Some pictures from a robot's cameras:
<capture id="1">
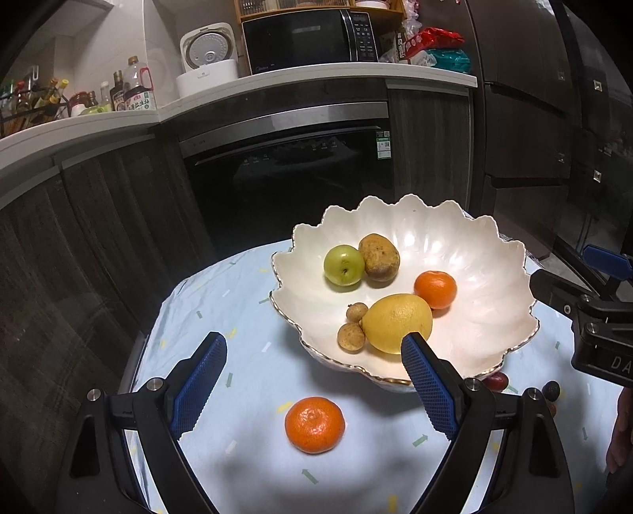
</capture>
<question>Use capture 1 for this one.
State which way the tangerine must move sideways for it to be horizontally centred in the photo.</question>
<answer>left</answer>
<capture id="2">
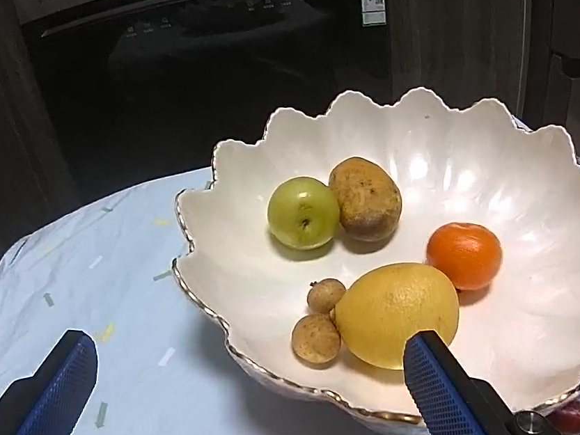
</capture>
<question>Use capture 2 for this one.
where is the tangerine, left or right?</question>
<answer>right</answer>
